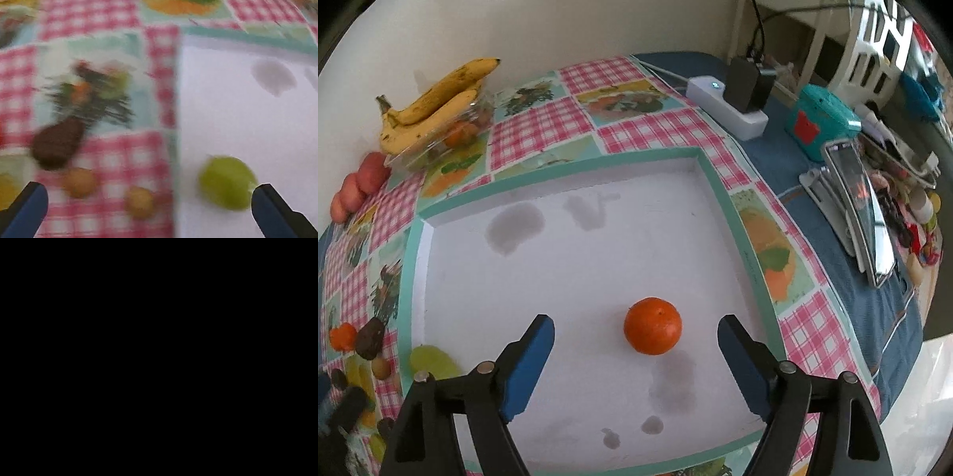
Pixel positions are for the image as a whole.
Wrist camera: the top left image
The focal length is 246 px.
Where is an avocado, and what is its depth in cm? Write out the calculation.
Pixel: (59, 146)
Endpoints: (49, 125), (72, 160)
Apparent size = sqrt((72 - 49)^2 + (160 - 125)^2) = 42 px
True size: about 3.4 cm
Distance from the camera = focal length * true size / apparent size = 246 * 3.4 / 42 = 19.9 cm
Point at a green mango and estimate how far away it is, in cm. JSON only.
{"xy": [227, 183], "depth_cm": 16.7}
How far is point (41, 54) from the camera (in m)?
0.254
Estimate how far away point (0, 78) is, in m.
0.242
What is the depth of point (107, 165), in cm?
20.7
